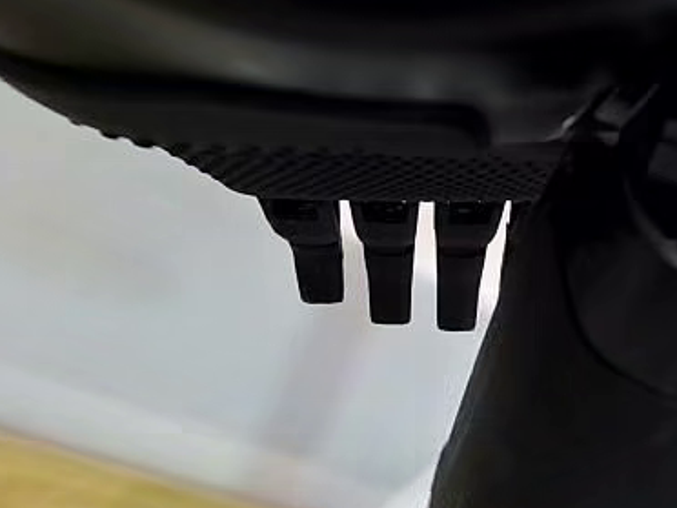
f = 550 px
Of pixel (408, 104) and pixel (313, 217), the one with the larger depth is pixel (313, 217).
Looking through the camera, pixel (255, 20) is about 5.4 cm away.
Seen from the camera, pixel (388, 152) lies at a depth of 6.8 cm.
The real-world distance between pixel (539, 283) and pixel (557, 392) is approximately 1.2 cm.
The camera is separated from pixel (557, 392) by 5.7 cm.
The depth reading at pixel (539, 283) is 5.8 cm.
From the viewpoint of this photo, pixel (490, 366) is 6.7 cm away.
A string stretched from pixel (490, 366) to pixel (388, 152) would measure 2.9 cm.
